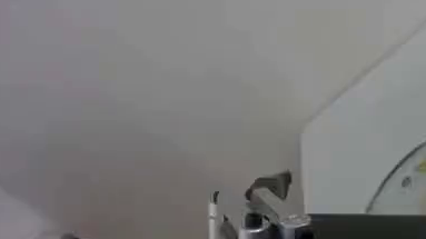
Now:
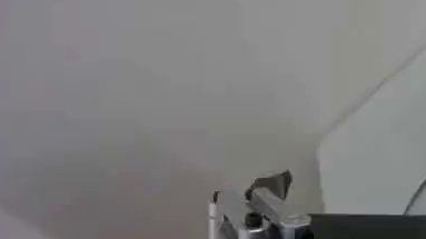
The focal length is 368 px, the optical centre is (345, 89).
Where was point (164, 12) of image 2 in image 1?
out of view
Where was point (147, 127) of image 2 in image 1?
[132, 106]
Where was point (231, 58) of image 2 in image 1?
[216, 41]
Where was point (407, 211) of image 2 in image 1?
[378, 197]
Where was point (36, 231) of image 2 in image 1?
[22, 206]
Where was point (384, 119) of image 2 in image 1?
[364, 106]
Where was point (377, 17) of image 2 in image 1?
[362, 4]
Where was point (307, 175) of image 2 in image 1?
[291, 159]
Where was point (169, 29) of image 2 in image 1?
[154, 10]
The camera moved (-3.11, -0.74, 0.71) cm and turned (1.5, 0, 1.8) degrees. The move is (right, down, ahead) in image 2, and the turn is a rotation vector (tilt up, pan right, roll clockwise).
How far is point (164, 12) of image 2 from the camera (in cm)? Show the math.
Match in image 1: out of view, so can't triangulate
Depth by eye ≈ 59.9 cm
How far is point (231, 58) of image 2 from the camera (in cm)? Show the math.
Match in image 1: (216, 41)
Lens distortion: small
With the camera's turn undone = (216, 41) rotated by (-1.5, 0, -1.8) degrees = (215, 55)
Shift in x = 215 − 231 = -16 px
Pixels from centre = 215 − 345 = -130 px
Depth = (focal length × move right − pixels from centre × move ahead) ÷ shift = (368 × (-3.11) − (-130) × 0.71) ÷ (-16) = (-1144.48 − (-92.3)) ÷ (-16) = -1052.18 ÷ (-16) = 65.8 cm
